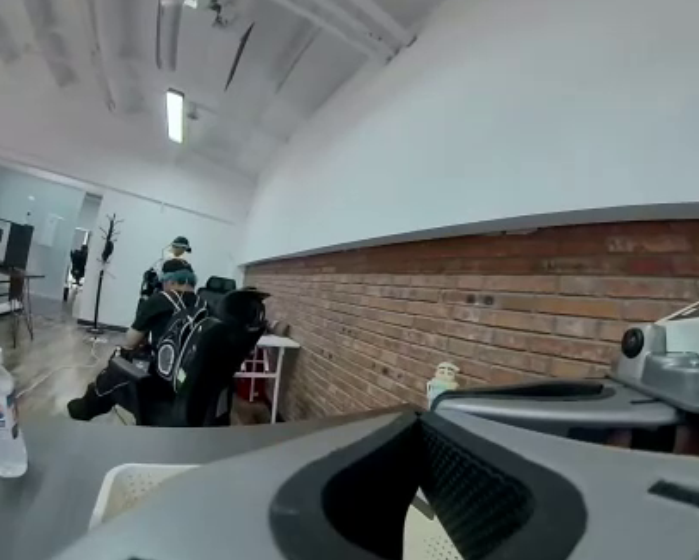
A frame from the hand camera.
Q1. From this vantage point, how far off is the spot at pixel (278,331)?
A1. 2261 mm

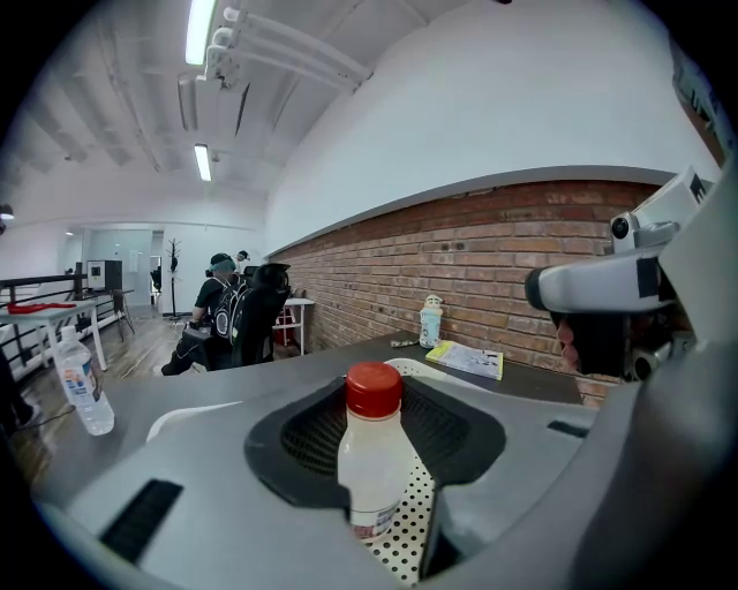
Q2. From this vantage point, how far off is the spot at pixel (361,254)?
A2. 1213 mm

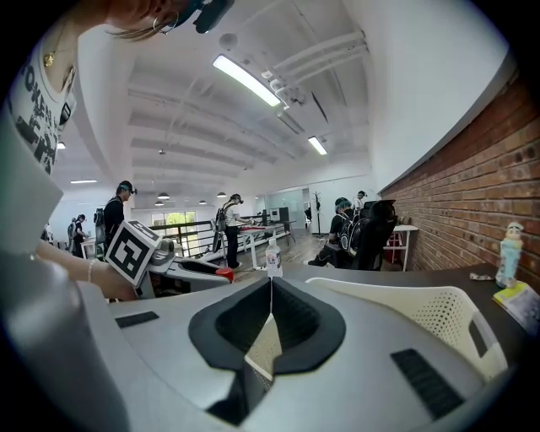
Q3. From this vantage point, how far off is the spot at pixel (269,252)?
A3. 571 mm

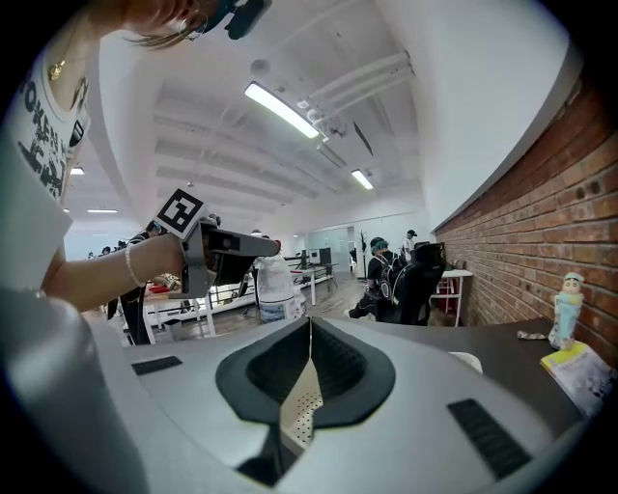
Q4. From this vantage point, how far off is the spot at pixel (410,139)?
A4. 2147 mm

